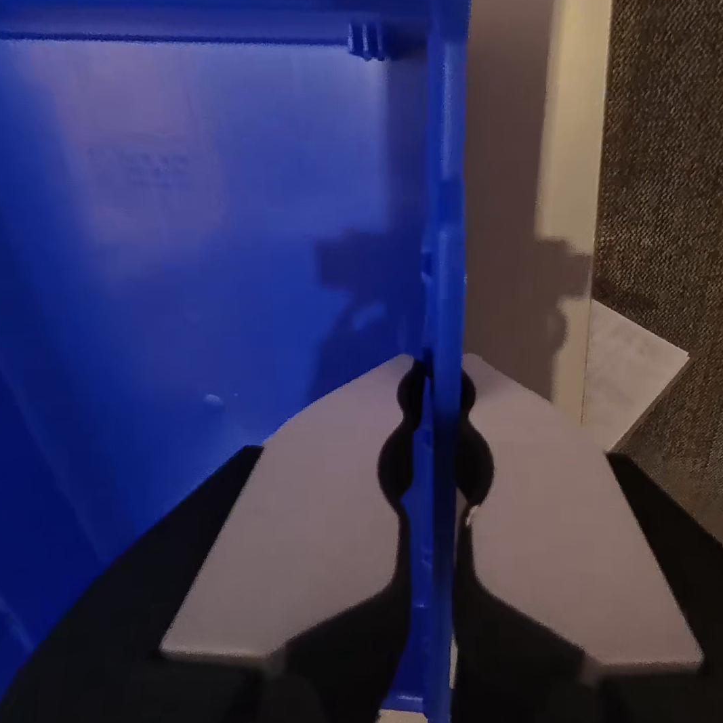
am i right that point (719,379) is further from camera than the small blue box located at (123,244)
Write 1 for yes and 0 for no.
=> 1
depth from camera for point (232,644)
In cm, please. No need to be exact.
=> 6 cm
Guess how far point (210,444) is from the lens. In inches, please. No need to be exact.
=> 10 in
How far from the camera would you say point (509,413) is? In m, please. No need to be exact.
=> 0.10 m
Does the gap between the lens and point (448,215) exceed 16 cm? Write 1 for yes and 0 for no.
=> 0
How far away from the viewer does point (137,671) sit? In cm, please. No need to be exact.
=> 6 cm
